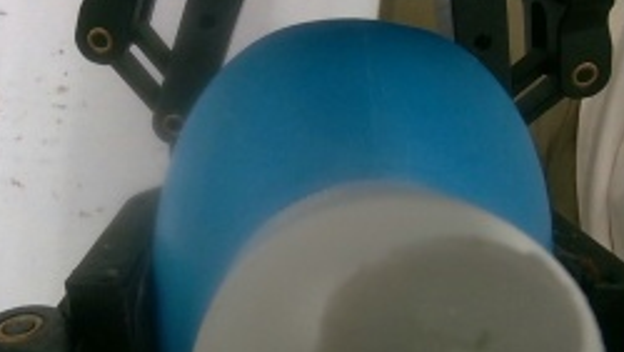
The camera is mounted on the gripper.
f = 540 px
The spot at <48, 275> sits 323 mm from the camera.
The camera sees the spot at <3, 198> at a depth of 318 mm.
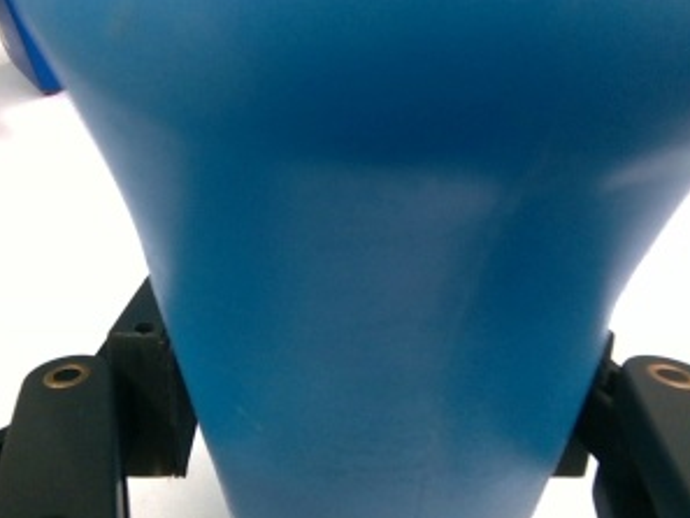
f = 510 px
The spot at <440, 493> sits 70 mm from the camera.
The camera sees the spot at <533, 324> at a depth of 54 mm.
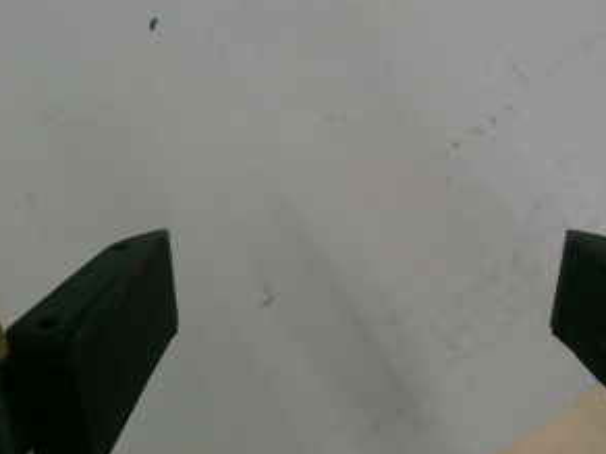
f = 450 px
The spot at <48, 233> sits 199 mm from the camera.
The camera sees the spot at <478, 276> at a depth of 189 mm.
